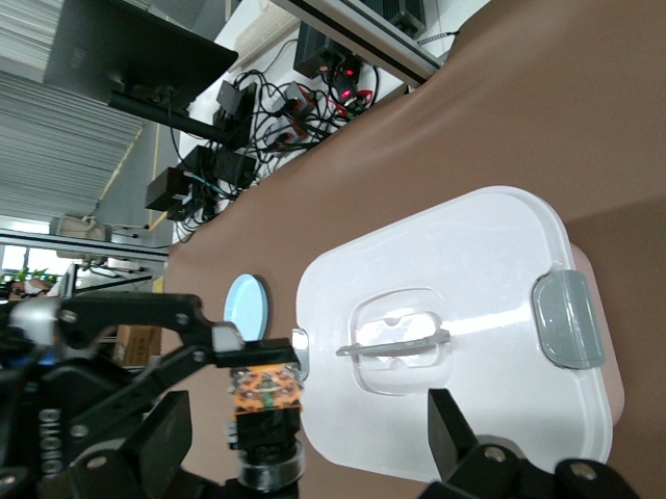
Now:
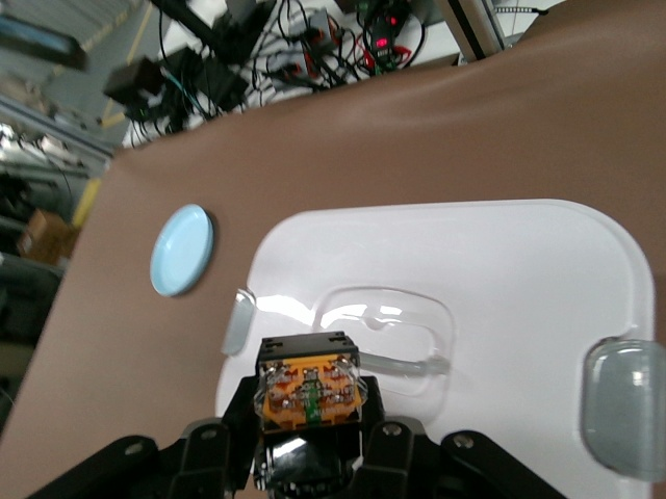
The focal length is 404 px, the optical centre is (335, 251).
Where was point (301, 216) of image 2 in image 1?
[320, 258]
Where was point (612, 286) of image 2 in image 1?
[532, 239]
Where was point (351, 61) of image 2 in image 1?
[328, 115]
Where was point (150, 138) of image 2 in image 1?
[192, 230]
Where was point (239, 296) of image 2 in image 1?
[295, 334]
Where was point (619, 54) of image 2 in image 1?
[526, 43]
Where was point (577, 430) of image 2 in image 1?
[539, 347]
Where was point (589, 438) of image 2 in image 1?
[546, 350]
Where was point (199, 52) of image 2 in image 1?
[209, 146]
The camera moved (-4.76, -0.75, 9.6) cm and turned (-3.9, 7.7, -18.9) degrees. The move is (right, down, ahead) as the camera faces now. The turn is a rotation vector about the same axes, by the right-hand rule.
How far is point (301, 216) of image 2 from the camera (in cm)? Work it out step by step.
In image 1: (320, 258)
Lens distortion: small
Corrected for the turn = (320, 258) rotated by (3.9, -7.7, 18.9) degrees = (269, 217)
Shift in x = 269 - 301 = -32 px
Pixels from centre = 269 - 335 = -66 px
Depth = (focal length * move right - pixels from centre * move ahead) / shift = (404 * (-4.76) - (-66) * 9.6) / (-32) = (-1923.04 - (-633.6)) / (-32) = -1289.44 / (-32) = 40.3 cm
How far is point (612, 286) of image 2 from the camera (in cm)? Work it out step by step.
In image 1: (532, 239)
Lens distortion: small
Corrected for the turn = (532, 239) rotated by (3.9, -7.7, 18.9) degrees = (467, 266)
Shift in x = 467 - 612 = -145 px
Pixels from centre = 467 - 335 = 132 px
Depth = (focal length * move right - pixels from centre * move ahead) / shift = (404 * (-4.76) - 132 * 9.6) / (-145) = (-1923.04 - 1267.2) / (-145) = -3190.24 / (-145) = 22.0 cm
